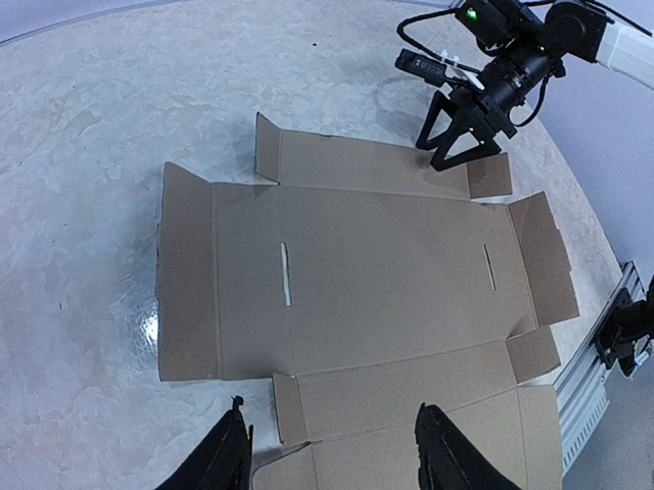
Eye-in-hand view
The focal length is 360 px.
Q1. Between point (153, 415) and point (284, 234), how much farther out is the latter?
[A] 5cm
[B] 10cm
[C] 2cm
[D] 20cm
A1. B

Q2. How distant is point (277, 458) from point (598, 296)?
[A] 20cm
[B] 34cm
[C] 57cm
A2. C

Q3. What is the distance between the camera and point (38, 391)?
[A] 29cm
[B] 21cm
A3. B

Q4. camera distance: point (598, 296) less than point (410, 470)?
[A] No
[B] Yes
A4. A

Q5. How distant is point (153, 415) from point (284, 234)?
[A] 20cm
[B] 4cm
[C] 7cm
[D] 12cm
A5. A

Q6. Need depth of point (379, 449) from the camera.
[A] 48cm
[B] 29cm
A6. B

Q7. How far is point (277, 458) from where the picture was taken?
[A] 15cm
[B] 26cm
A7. B

